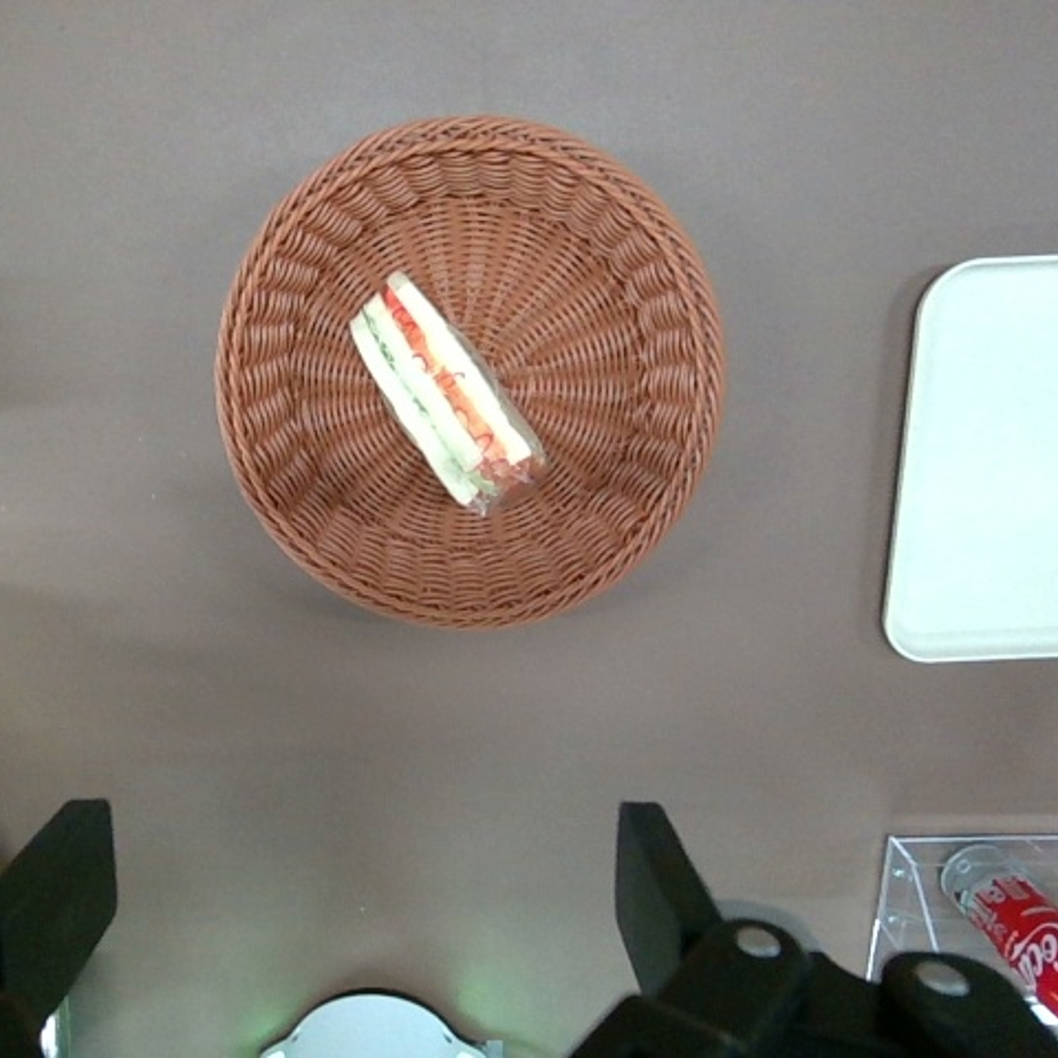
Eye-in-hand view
Query: Quick one: depth of the sandwich in centimetres?
Result: 45.7 centimetres
Query: How wide must the gripper open to fit around the basket in centimetres?
Result: 29.1 centimetres
